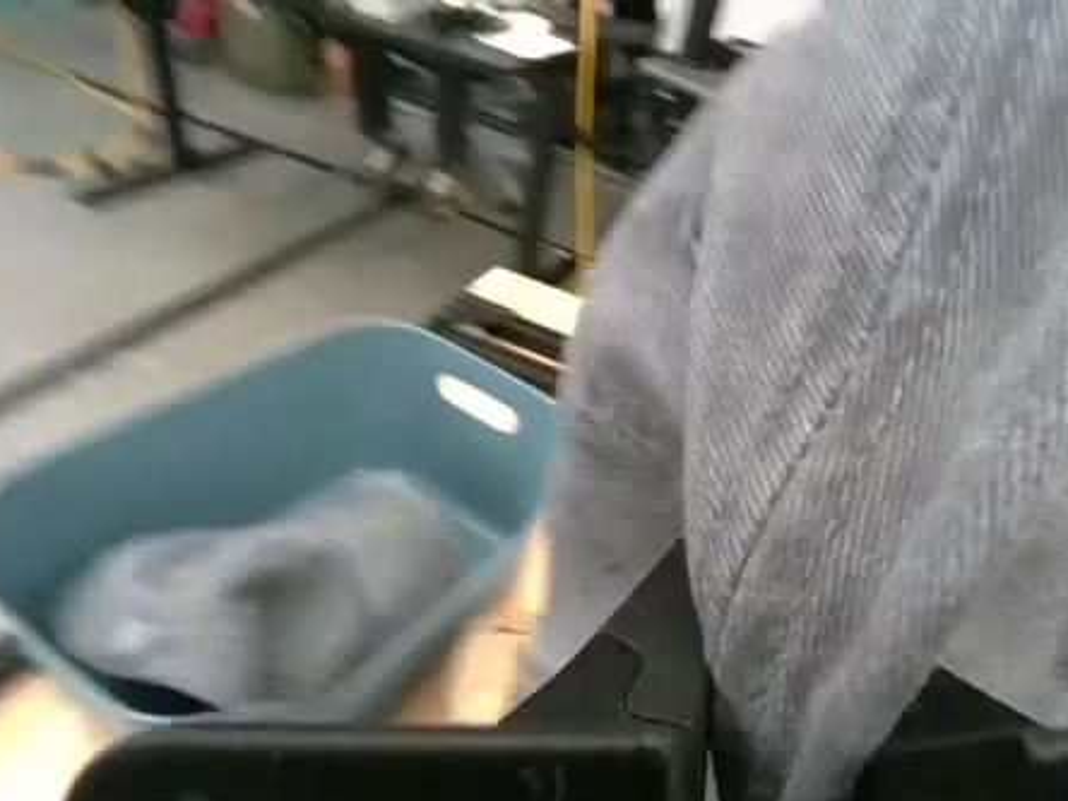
Prompt: How far does the grey cloth seen at (239, 616) sit from the bin seen at (374, 400) (inches)?
Response: 8.4 inches

Prompt: Depth estimate for the bin, please. Report lengths in inches.
Response: 20.5 inches

Prompt: Jaw opening for the grey cloth seen at (239, 616) (inches)?
Response: 3.3 inches

Prompt: If I'm looking through this camera, how far away is the grey cloth seen at (239, 616) (inches)?
Response: 13.2 inches

Prompt: How long is the grey cloth seen at (239, 616) (inches)?
Response: 8.4 inches

